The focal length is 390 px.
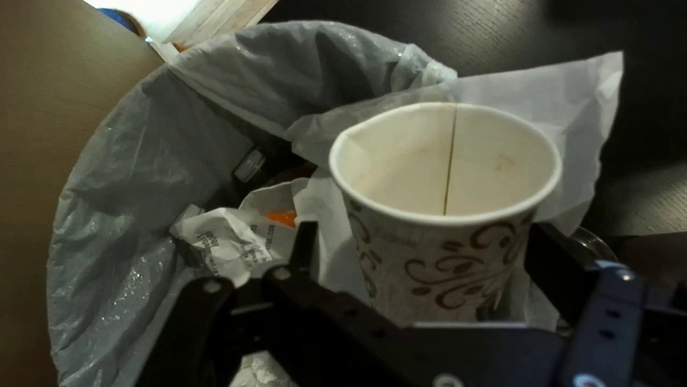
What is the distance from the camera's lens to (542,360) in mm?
85

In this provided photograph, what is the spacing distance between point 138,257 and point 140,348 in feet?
0.21

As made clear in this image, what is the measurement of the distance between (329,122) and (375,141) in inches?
2.27

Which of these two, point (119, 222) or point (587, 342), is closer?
point (587, 342)

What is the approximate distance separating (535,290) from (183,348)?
0.16 m

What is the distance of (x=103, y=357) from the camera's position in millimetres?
244

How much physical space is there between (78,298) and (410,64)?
240mm

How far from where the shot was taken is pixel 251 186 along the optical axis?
339mm

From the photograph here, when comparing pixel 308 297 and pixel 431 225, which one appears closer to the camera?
pixel 308 297

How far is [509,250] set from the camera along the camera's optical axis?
0.499 feet

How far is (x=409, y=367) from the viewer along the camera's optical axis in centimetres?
7.2

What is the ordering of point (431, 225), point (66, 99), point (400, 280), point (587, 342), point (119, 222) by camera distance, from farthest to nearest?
point (66, 99) → point (119, 222) → point (400, 280) → point (431, 225) → point (587, 342)

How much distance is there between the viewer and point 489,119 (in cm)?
18.0

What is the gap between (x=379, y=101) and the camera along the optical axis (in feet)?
0.70

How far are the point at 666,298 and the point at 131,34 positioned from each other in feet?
4.33

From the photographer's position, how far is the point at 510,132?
0.572 ft

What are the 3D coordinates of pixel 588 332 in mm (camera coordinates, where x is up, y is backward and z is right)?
(-29, -84, 52)

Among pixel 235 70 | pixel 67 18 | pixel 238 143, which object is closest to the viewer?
pixel 235 70

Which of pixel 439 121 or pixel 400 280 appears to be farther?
pixel 439 121

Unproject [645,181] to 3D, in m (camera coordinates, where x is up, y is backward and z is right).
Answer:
(0.014, -0.413, 0.314)

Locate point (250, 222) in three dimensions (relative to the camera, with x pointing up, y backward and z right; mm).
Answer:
(-16, -230, -56)

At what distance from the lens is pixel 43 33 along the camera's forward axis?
66.5 cm

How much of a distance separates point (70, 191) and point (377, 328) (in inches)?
9.10
